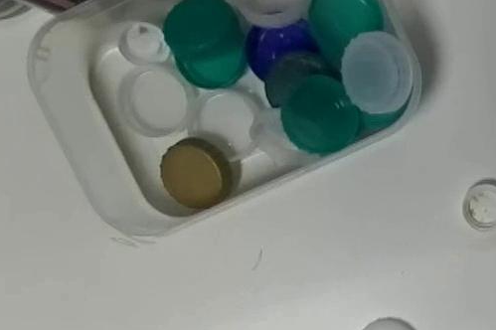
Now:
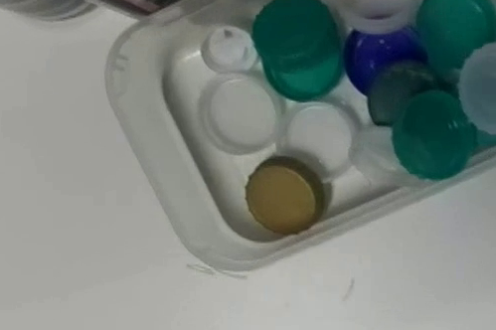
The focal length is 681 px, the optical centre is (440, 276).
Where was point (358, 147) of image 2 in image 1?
[259, 128]
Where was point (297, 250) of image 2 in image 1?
[203, 219]
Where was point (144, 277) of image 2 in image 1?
[73, 249]
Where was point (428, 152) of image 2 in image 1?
[317, 130]
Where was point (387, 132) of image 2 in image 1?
[277, 112]
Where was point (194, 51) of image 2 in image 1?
[114, 45]
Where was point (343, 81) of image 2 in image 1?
[247, 70]
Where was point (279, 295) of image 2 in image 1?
[195, 265]
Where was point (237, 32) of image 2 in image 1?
[151, 28]
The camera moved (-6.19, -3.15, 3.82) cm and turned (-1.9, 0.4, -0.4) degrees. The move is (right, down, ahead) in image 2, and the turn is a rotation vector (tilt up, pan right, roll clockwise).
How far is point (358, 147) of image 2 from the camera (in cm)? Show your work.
Same point in image 1: (259, 128)
Lens distortion: small
Corrected for the turn = (259, 128) rotated by (1.9, -0.4, 0.4) degrees = (254, 103)
Parallax in x = 254 - 358 = -104 px
Pixels from centre = 254 - 440 = -186 px
Depth = (focal length * move right - pixels from centre * move ahead) / parallax = (681 * (-6.19) - (-186) * 3.82) / (-104) = (-4215.39 - (-710.52)) / (-104) = -3504.87 / (-104) = 33.7 cm
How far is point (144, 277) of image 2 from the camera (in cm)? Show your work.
Same point in image 1: (73, 249)
Lens distortion: small
Corrected for the turn = (73, 249) rotated by (1.9, -0.4, 0.4) degrees = (66, 224)
Parallax in x = 66 - 144 = -78 px
Pixels from centre = 66 - 440 = -374 px
Depth = (focal length * move right - pixels from centre * move ahead) / parallax = (681 * (-6.19) - (-374) * 3.82) / (-78) = (-4215.39 - (-1428.68)) / (-78) = -2786.71 / (-78) = 35.7 cm
